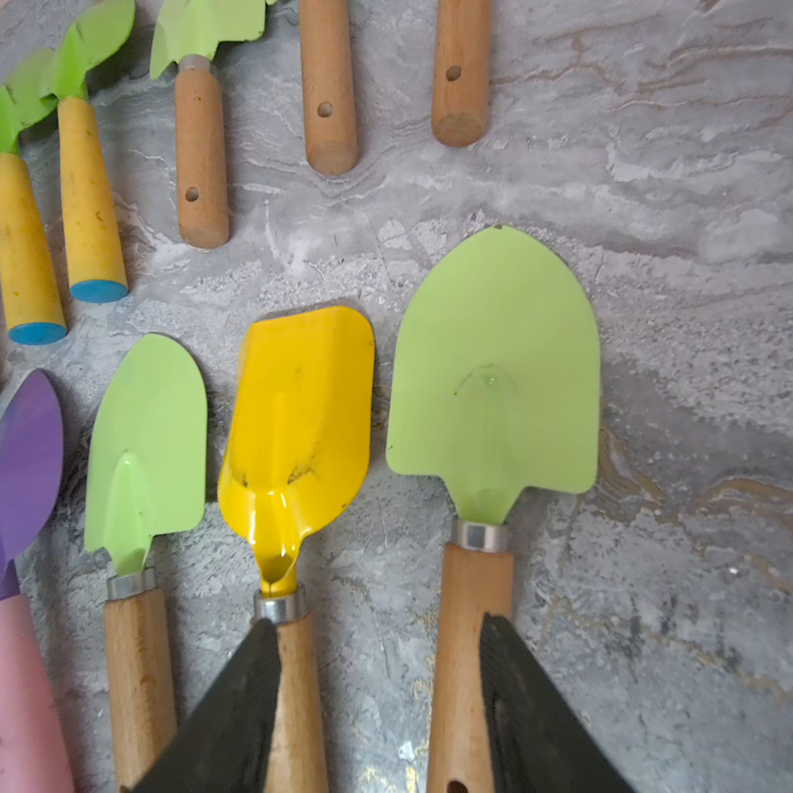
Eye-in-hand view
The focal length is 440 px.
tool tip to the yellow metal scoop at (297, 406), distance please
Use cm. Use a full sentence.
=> The gap from the gripper tips to the yellow metal scoop at (297, 406) is around 10 cm.
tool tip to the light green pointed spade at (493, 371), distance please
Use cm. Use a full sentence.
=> The gap from the gripper tips to the light green pointed spade at (493, 371) is around 9 cm.
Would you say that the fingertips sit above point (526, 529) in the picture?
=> No.
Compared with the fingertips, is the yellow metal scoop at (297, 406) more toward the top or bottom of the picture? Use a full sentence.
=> The yellow metal scoop at (297, 406) is closer to the top edge than the fingertips.
